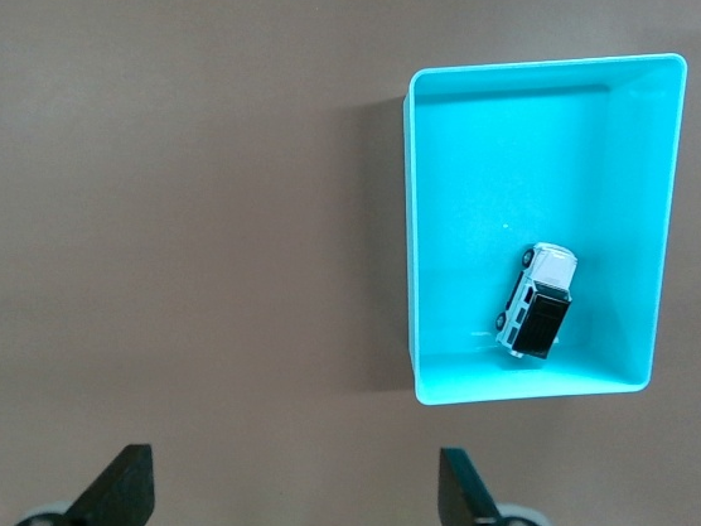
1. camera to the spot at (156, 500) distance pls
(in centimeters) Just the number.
62.4
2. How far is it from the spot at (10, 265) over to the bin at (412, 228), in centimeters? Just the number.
45.9
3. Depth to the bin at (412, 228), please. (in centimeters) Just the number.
46.4
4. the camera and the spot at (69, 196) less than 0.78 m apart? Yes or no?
yes
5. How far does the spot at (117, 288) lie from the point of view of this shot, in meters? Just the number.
0.557
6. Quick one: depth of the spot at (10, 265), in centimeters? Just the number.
54.5
